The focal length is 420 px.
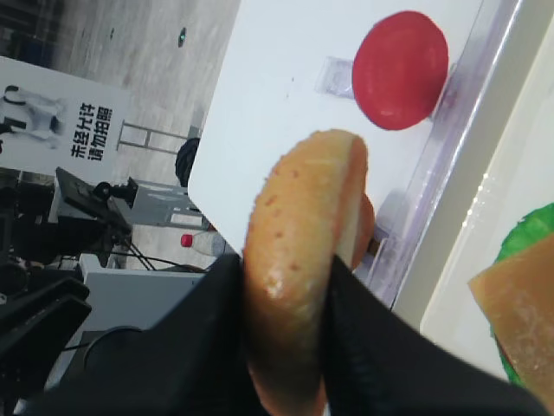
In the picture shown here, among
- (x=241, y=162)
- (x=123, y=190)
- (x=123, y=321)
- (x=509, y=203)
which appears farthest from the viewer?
(x=123, y=190)

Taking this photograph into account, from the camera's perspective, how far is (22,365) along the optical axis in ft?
0.910

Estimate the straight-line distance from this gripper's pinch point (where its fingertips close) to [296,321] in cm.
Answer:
2.8

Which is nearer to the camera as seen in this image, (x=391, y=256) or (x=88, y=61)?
(x=391, y=256)

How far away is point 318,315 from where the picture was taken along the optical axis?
9.6 centimetres

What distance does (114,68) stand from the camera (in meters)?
5.059

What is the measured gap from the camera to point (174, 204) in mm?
1207

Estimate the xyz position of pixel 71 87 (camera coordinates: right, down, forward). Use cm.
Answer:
(-118.6, -61.1, 242.7)

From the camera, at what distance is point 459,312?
28.2 cm

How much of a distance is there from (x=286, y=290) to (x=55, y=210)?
1.419m

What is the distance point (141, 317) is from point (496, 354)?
78.2 cm

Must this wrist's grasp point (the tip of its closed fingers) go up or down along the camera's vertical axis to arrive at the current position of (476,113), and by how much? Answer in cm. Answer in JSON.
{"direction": "up", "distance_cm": 7.7}

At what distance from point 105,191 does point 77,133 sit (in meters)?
1.579

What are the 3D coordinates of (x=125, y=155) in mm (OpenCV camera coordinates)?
(-1460, -368, 4009)

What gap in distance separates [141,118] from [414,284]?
3.920 m

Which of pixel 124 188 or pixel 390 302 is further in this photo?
pixel 124 188

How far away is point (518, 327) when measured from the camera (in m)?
0.196

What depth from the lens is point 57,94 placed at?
240.1 cm

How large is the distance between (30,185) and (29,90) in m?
1.271

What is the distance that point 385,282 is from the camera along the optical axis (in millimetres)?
319

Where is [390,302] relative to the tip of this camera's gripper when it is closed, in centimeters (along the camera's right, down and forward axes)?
(7.8, 5.1, 17.4)

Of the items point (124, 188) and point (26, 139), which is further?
point (26, 139)

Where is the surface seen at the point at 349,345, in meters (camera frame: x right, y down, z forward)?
(0.013, 0.027, 0.077)

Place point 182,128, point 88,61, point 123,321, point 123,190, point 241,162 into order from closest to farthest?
1. point 241,162
2. point 123,321
3. point 123,190
4. point 182,128
5. point 88,61

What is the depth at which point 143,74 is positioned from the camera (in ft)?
13.320

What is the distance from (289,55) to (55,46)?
6.780m

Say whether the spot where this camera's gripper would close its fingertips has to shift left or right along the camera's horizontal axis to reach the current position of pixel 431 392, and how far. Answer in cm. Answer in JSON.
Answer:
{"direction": "right", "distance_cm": 2.1}
